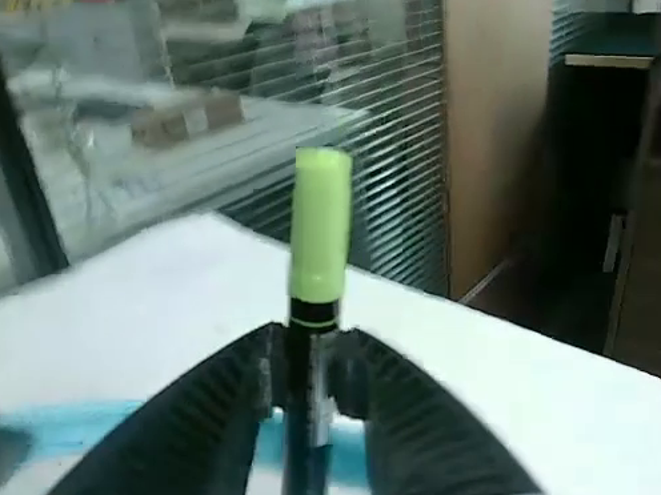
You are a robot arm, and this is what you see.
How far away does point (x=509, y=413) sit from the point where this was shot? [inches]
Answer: 16.3 inches
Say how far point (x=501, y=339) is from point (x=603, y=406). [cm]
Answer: 9.2 centimeters
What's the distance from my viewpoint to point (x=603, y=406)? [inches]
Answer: 16.4 inches
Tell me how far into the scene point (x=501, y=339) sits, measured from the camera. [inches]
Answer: 19.1 inches
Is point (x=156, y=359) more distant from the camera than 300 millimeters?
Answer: yes
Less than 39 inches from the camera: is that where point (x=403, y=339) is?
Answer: yes
